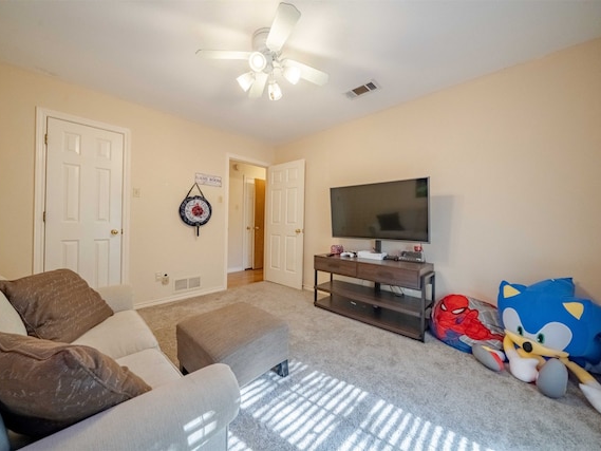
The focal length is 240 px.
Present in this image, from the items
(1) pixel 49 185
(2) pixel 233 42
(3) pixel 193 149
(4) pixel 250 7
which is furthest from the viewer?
(3) pixel 193 149

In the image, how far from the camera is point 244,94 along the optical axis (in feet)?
8.18

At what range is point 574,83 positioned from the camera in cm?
194

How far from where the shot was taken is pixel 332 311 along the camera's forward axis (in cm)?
273

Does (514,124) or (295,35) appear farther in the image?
(514,124)

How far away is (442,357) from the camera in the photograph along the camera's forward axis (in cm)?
191

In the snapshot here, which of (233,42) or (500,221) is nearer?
(233,42)

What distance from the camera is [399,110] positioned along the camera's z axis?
2.81 meters

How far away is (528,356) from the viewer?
1719 mm

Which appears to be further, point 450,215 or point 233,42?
point 450,215

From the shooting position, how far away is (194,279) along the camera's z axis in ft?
10.5

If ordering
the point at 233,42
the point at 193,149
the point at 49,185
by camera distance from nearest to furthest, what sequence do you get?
the point at 233,42 < the point at 49,185 < the point at 193,149

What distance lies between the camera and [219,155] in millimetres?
3420

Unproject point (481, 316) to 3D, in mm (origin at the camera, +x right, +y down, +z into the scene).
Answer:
(1527, 774, 2106)

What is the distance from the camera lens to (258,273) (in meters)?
4.89

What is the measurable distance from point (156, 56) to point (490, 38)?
2587 millimetres

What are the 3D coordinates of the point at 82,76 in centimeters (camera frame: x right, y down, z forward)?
(-209, -142, 214)

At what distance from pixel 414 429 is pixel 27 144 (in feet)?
12.0

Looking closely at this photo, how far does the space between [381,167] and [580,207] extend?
1648mm

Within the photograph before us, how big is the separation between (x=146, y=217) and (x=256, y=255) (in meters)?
2.79

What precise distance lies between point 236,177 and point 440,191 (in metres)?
3.81

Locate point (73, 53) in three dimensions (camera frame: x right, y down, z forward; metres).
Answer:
(-1.88, -1.42, 1.84)

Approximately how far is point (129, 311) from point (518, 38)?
11.3 ft
